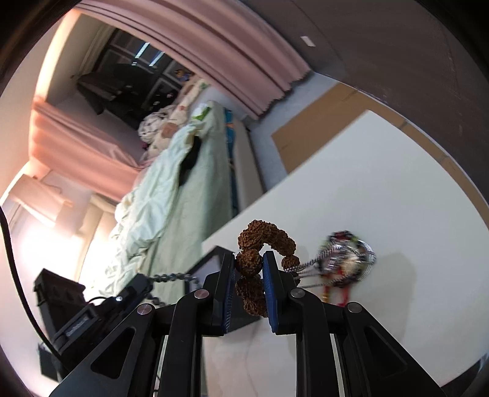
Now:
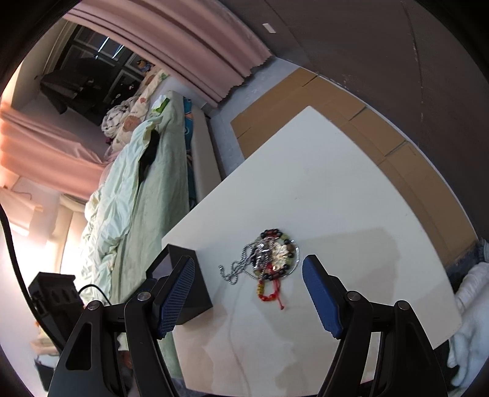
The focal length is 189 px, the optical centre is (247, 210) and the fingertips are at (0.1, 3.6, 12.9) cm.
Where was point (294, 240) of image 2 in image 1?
[366, 243]
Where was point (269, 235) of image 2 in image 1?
[338, 238]
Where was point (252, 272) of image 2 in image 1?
[317, 277]
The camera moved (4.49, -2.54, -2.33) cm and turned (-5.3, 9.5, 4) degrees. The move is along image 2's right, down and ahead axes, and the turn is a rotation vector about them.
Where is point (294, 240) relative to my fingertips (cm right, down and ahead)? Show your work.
Same point in image 1: (366, 243)
Lens distortion: too large to triangulate
Depth ≈ 21.8 cm
Right of the camera ≈ 5.7 cm
Down from the camera ≈ 3.6 cm
From the fingertips = (right, down, depth) - fingertips = (5.7, 3.6, 21.8) - (0.1, 3.6, 12.9) = (5.6, 0.0, 8.9) cm
Between the fingers? no
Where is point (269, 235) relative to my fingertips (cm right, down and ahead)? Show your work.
Same point in image 1: (338, 238)
Lens distortion: too large to triangulate
Depth ≈ 23.9 cm
Right of the camera ≈ 2.9 cm
Down from the camera ≈ 3.3 cm
From the fingertips = (right, down, depth) - fingertips = (2.9, 3.3, 23.9) - (0.1, 3.6, 12.9) = (2.8, -0.3, 11.0) cm
Between the fingers? no
